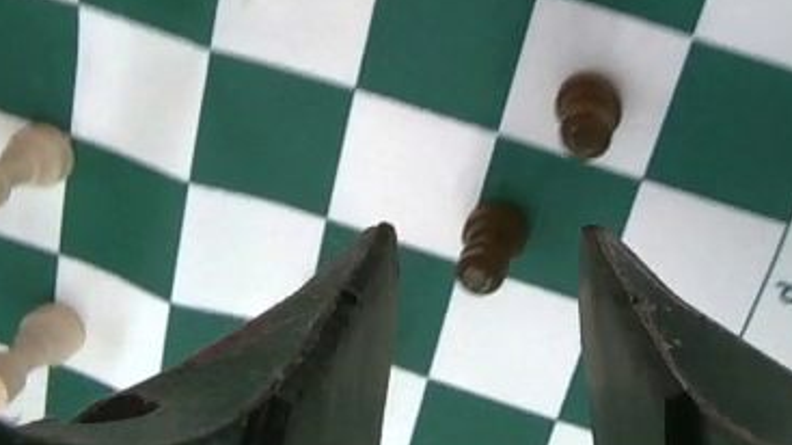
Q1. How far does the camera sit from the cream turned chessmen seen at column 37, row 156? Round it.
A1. 22 cm

